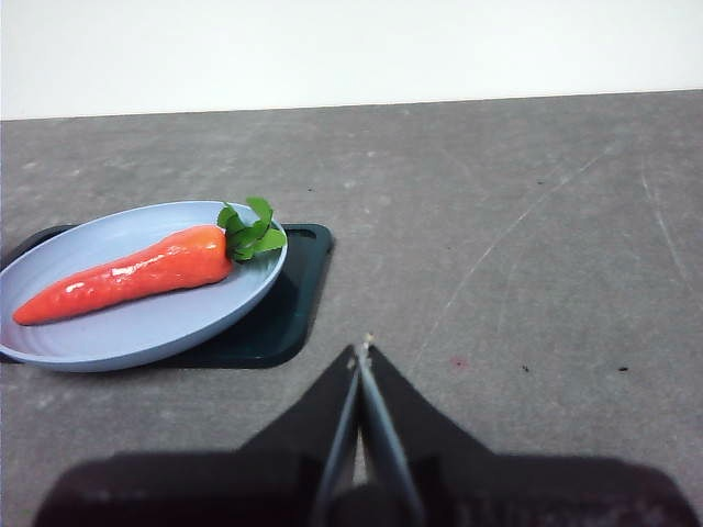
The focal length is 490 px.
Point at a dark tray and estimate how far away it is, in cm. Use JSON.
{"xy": [269, 335], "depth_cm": 30.9}
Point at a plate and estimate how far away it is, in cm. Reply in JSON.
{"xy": [152, 328], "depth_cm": 31.7}
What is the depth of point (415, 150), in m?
0.562
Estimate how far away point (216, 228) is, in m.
0.344
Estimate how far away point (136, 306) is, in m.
0.337
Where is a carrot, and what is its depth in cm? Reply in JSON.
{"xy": [193, 257], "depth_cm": 33.1}
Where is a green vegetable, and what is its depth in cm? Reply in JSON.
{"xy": [247, 240], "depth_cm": 35.3}
